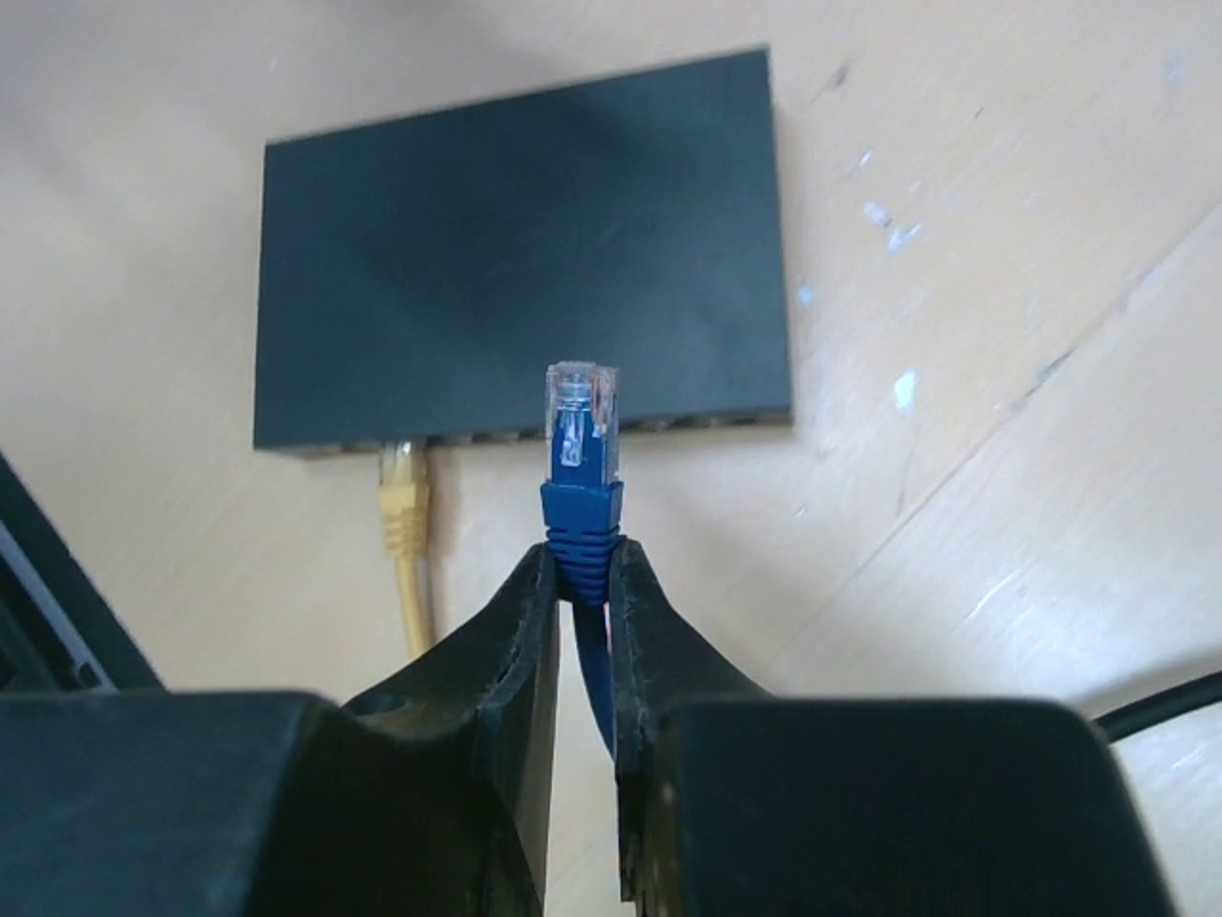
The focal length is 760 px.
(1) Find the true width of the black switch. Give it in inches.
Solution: about 3.9 inches
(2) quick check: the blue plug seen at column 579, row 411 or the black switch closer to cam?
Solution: the blue plug
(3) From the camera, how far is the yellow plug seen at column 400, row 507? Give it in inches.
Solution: about 8.9 inches
